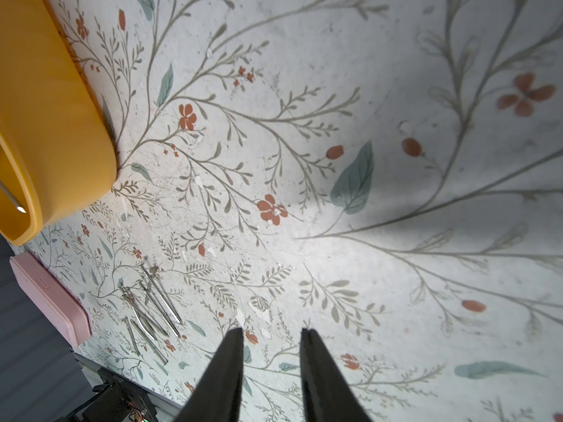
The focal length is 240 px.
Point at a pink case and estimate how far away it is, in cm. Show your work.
Position in the image: (57, 305)
Edges: (14, 256), (87, 338)
Size in pixels = sqrt((87 - 14)^2 + (338 - 256)^2) = 110 px
Real size ≈ 20.3 cm
Depth = focal length * real size / size in pixels = 240 * 20.3 / 110 = 44.3 cm
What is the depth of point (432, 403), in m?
0.133
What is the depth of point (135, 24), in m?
0.142
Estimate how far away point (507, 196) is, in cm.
8.6
